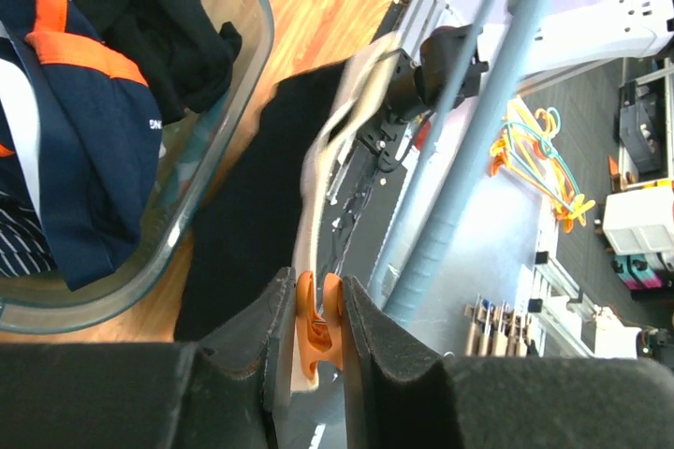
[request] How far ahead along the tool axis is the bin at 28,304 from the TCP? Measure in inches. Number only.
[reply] 1.4
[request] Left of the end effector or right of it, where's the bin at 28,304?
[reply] left
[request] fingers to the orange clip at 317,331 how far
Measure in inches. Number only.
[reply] 1.0
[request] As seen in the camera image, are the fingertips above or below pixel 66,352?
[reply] above
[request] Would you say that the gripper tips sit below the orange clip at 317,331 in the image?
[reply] no
